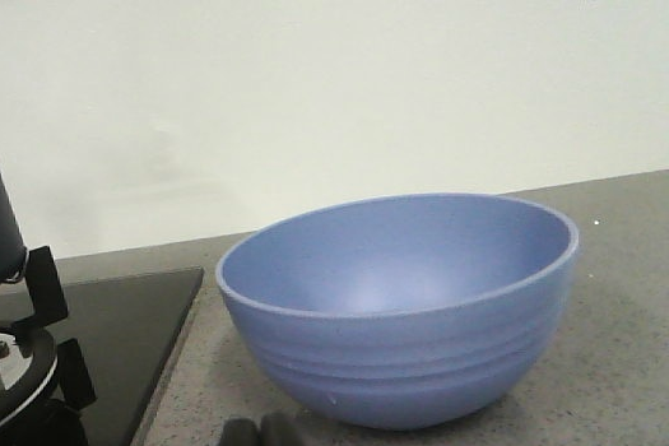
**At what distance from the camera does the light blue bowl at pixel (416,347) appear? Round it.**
21 cm or so.

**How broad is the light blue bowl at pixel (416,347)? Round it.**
I'd put it at 12 cm.

